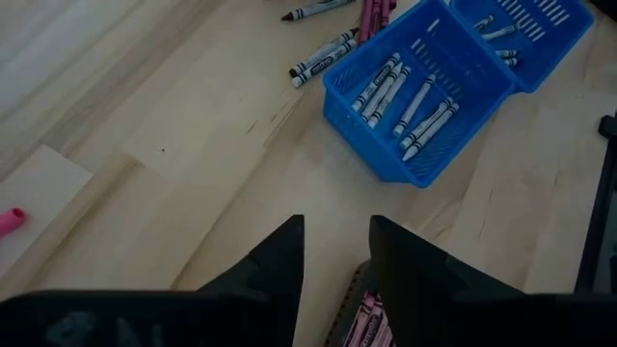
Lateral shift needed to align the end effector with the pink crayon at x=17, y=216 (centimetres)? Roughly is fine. 20 centimetres left to line up with the pink crayon at x=17, y=216.
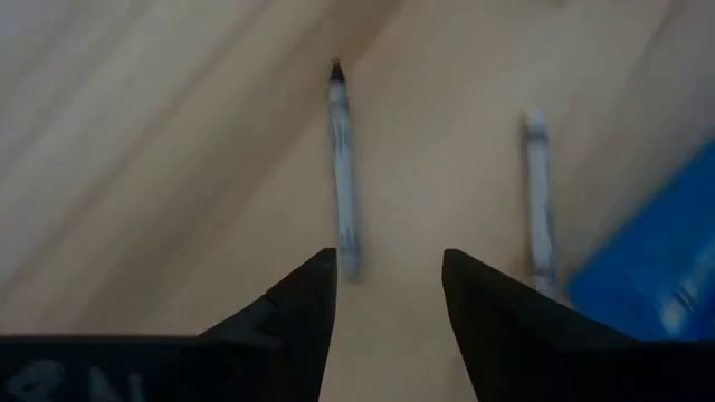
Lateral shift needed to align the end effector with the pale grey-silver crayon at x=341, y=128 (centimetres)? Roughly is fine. 2 centimetres left to line up with the pale grey-silver crayon at x=341, y=128.
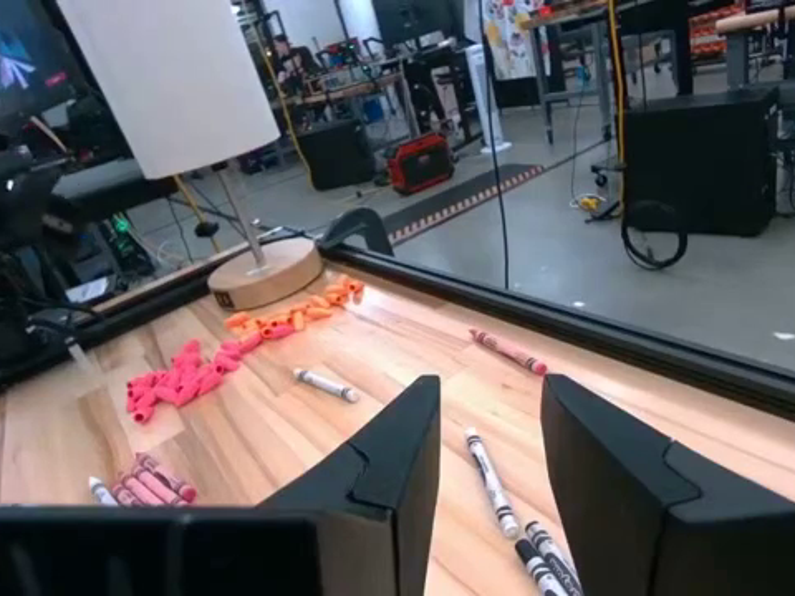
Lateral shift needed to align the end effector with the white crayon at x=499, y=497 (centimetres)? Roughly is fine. 2 centimetres right to line up with the white crayon at x=499, y=497.
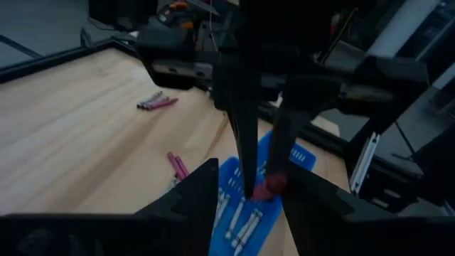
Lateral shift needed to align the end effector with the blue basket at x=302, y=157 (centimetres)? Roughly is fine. 15 centimetres right to line up with the blue basket at x=302, y=157.
